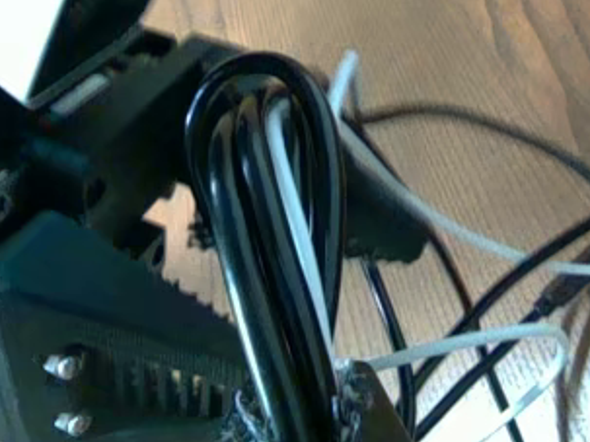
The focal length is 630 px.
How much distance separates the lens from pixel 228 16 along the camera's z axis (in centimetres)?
58.9

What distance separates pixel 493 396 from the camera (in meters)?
0.264

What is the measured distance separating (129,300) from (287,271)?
2.15 inches

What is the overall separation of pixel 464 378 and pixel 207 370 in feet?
0.574

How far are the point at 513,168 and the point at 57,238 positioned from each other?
0.217 m

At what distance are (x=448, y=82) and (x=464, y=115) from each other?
0.026m

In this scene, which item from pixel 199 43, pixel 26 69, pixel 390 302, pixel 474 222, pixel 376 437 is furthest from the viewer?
pixel 390 302

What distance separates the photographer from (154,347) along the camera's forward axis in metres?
0.127

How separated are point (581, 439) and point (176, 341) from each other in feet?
0.569

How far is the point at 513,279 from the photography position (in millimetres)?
270

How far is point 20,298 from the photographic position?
0.388ft

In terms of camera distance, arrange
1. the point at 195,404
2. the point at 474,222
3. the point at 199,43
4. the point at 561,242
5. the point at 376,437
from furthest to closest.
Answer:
the point at 474,222 > the point at 561,242 > the point at 199,43 > the point at 195,404 > the point at 376,437

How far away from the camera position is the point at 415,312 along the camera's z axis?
1.017ft

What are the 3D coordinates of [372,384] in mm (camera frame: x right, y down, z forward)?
(11, 22, 87)

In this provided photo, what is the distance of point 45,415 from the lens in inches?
5.39

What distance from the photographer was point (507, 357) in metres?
0.263

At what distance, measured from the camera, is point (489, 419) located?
0.263 metres

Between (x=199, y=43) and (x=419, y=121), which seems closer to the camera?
(x=199, y=43)

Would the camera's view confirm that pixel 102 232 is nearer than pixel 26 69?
No

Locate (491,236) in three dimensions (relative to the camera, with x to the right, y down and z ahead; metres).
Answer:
(0.089, 0.007, 0.286)

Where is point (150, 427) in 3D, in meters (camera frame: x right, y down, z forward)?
(-0.033, 0.048, 0.147)

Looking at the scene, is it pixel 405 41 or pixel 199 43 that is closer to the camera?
pixel 199 43

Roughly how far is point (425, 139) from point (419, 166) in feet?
0.050
